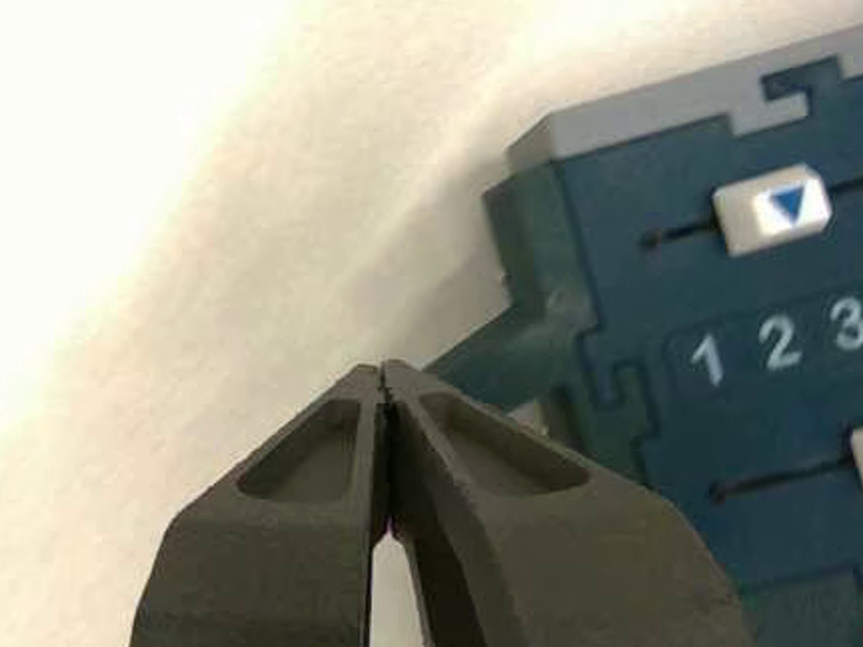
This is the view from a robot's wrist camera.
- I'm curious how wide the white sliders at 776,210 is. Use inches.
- 0.6 inches
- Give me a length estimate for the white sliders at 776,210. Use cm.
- 2.4 centimeters
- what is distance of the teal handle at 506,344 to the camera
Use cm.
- 20.1 centimeters
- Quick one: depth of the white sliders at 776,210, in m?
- 0.189 meters
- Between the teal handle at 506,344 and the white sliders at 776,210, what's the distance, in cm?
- 6.6 centimeters
